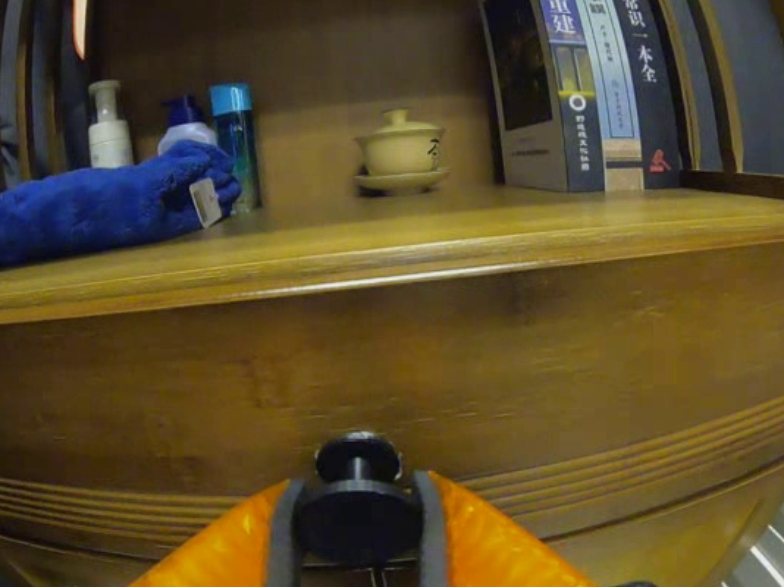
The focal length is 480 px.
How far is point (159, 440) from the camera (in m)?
0.151
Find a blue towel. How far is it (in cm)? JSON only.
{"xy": [84, 210], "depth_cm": 26.2}
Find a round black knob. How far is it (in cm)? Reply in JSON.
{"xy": [357, 518], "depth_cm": 11.6}
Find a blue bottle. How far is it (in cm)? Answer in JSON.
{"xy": [234, 122], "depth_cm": 43.9}
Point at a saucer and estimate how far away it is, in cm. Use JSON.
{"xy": [410, 181], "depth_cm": 42.7}
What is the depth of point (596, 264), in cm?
13.8
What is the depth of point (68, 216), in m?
0.262
